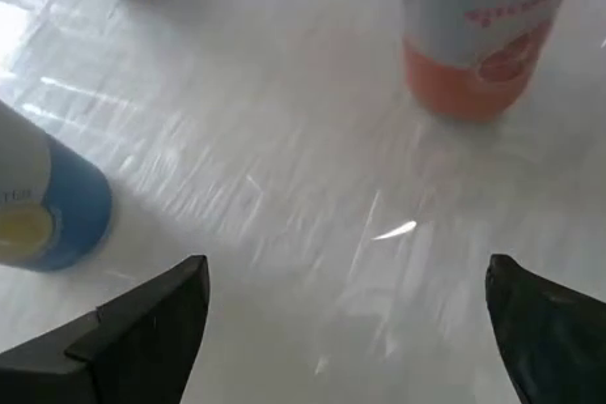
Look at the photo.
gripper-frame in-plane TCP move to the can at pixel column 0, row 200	12.8 cm left / 0.3 cm up
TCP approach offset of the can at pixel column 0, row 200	5.4 cm
